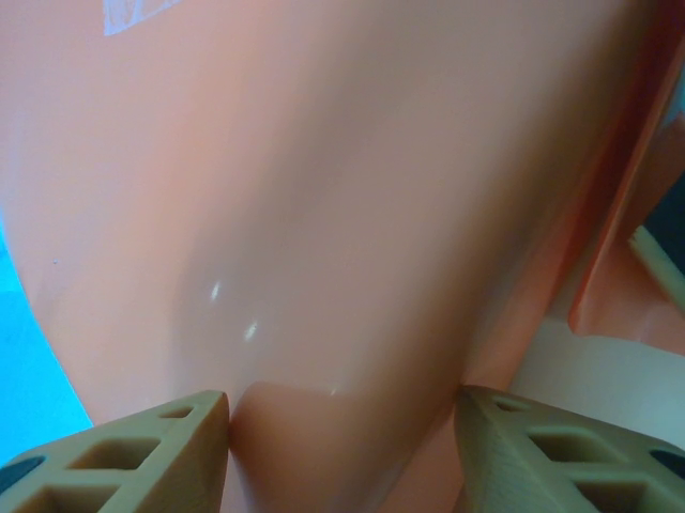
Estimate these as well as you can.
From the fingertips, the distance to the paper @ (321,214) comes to 0.044 m.
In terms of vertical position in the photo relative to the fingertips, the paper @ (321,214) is further up.
